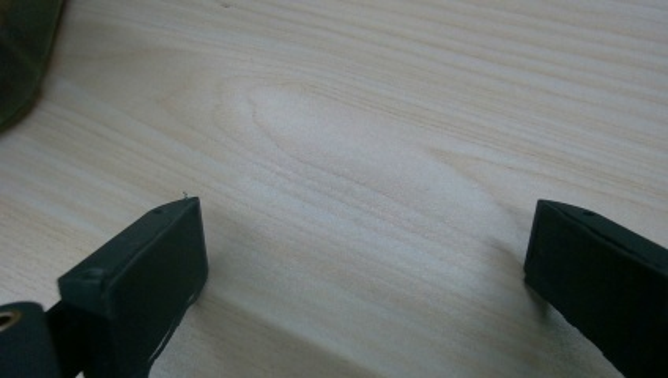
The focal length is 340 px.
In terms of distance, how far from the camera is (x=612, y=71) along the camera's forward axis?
134mm

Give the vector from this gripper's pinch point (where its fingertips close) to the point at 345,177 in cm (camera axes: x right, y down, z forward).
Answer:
(-0.5, -1.0, 0.1)

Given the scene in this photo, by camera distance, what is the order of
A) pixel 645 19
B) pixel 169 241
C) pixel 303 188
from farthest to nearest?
1. pixel 645 19
2. pixel 303 188
3. pixel 169 241

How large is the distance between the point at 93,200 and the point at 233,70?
6.9cm

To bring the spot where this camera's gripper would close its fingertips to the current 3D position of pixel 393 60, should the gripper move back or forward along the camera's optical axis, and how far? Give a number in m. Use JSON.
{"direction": "forward", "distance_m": 0.026}

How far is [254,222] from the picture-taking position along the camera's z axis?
107 millimetres

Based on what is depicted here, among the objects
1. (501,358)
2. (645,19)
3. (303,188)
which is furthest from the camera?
(645,19)

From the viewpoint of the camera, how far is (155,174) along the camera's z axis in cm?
11.5

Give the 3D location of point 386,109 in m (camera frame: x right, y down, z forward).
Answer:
(0.020, -0.029, 0.127)

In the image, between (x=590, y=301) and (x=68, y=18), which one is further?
(x=68, y=18)

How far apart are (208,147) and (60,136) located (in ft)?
0.18

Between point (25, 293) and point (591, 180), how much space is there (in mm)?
177

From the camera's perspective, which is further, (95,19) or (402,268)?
(95,19)

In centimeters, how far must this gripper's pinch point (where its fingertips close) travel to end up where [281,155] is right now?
3.3

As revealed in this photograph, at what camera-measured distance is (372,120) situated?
12.4 centimetres

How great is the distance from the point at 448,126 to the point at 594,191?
5.1 centimetres

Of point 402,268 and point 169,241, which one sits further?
point 402,268

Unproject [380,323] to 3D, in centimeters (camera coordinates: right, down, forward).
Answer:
(1.3, 3.7, 9.3)

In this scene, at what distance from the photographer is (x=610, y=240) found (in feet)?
0.22

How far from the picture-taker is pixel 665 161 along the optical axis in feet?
0.38

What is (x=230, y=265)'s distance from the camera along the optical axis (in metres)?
0.10

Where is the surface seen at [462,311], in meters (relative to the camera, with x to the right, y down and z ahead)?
(0.036, 0.034, 0.094)

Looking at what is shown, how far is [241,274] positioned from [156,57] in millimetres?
100

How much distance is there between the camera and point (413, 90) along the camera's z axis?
13.0cm

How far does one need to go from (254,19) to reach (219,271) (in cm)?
11.1

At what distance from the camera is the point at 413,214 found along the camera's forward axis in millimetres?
108

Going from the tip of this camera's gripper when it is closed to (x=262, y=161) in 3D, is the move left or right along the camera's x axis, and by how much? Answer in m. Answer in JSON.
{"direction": "left", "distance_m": 0.033}
